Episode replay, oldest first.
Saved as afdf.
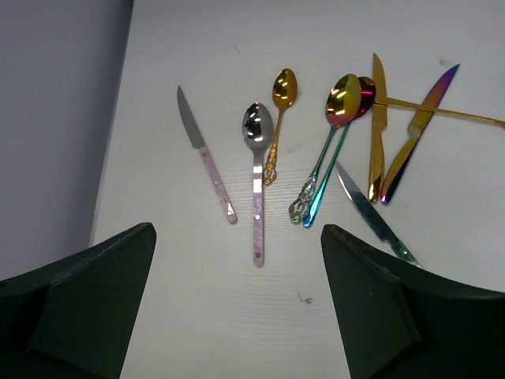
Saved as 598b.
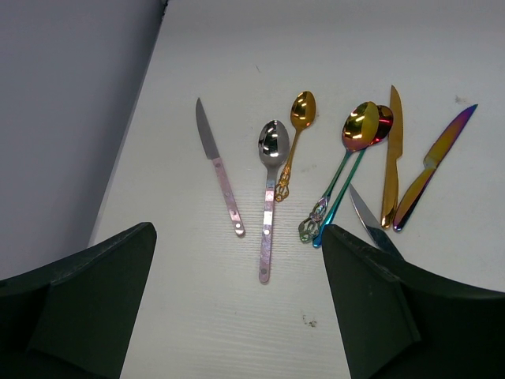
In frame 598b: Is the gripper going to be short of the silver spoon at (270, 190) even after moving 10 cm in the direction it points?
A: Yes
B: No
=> A: Yes
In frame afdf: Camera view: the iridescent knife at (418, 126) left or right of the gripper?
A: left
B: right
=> B: right
